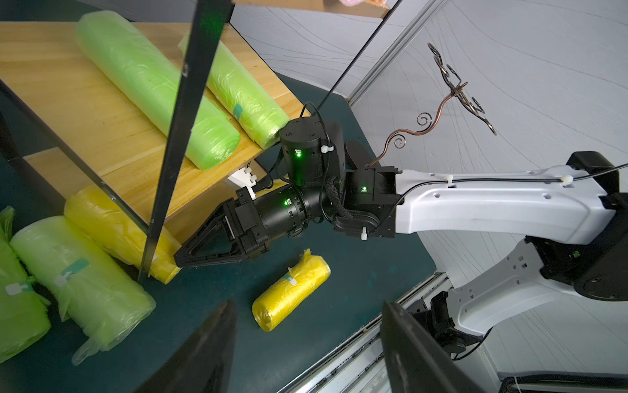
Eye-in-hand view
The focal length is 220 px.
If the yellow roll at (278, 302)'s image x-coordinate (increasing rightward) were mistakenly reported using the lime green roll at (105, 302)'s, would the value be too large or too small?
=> too small
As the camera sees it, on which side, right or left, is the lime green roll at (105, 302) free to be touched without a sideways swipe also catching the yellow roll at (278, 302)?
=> left
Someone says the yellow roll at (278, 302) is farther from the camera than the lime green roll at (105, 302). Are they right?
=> yes
